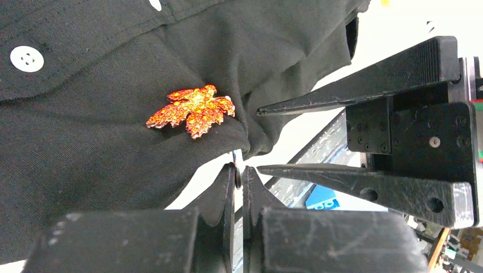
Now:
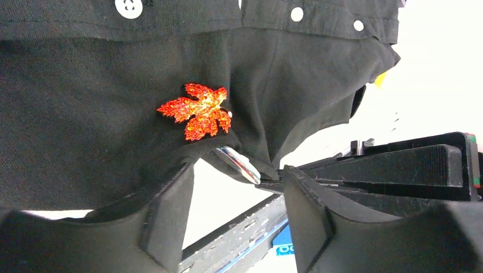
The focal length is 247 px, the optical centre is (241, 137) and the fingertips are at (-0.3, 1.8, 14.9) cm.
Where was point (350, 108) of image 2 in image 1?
[346, 49]
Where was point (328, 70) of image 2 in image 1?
[286, 27]
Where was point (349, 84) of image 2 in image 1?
[318, 30]
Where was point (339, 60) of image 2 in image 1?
[299, 8]
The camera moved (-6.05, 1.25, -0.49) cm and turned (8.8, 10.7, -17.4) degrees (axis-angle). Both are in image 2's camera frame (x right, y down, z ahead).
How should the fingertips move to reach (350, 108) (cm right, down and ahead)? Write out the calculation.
Match in image 1: (346, 49)
Lens distortion: small
With the camera's turn undone = (346, 49) rotated by (-8.8, -10.7, 17.4) degrees = (307, 119)
Shift in x = 307 − 350 = -43 px
Pixels from centre = 307 − 241 = 66 px
Depth = (focal length × move right − pixels from centre × move ahead) ÷ shift = (247 × (-6.05) − 66 × (-0.49)) ÷ (-43) = (-1494.35 − (-32.34)) ÷ (-43) = -1462.01 ÷ (-43) = 34.0 cm
Right of the camera = (x − centre x) × depth ÷ focal length = (350 − 241) × 34.0 ÷ 247 = 15.0 cm
Down from the camera = (y − centre y) × depth ÷ focal length = (108 − 137) × 34.0 ÷ 247 = -4.0 cm
From the fingertips = (right, down, depth) − fingertips = (15.0, -4.0, 34.0) − (-0.3, 1.8, 14.9) = (15.3, -5.8, 19.1) cm
Between the fingers? no
